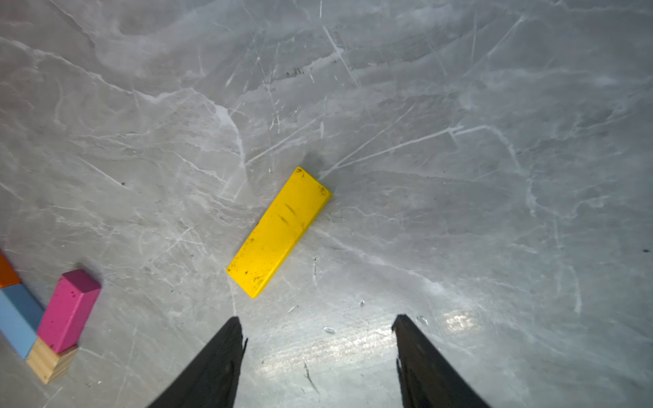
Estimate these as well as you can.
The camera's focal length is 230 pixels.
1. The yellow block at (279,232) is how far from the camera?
About 16 centimeters.
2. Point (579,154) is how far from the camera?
About 14 centimeters.
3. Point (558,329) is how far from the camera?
About 14 centimeters.
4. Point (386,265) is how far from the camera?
About 16 centimeters.
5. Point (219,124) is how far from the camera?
About 19 centimeters.
